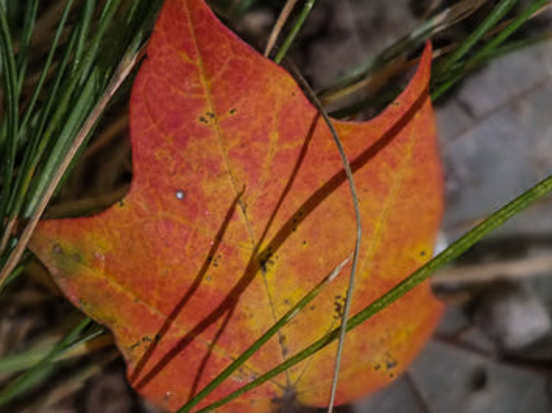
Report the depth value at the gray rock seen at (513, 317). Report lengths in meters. Somewhere near 0.202m.
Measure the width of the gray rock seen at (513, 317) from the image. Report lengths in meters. Around 0.012m, I'd say.
